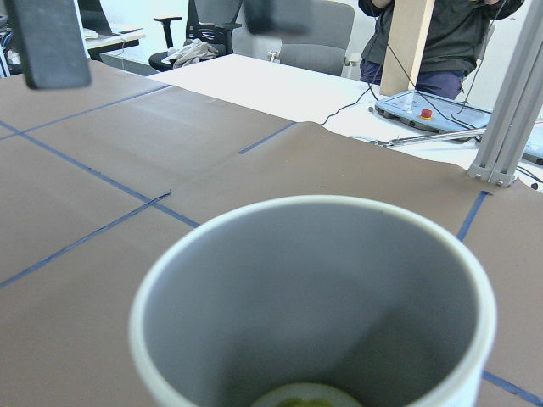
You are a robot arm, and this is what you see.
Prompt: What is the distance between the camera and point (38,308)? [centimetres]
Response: 41.8 cm

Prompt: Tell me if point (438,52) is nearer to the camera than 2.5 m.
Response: yes

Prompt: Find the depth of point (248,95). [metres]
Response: 1.301 m

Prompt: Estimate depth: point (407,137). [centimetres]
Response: 103.6 cm

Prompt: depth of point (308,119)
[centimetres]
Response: 114.3 cm

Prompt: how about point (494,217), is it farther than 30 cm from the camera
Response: yes

